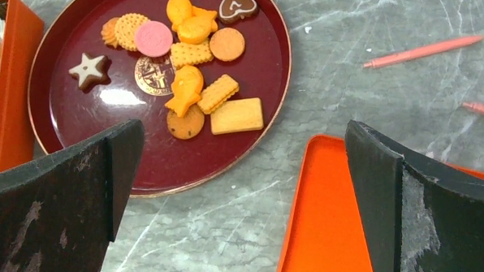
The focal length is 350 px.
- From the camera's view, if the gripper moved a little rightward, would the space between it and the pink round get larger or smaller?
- larger
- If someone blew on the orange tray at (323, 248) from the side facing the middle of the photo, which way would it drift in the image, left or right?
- right
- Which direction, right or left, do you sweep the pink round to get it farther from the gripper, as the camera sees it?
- left
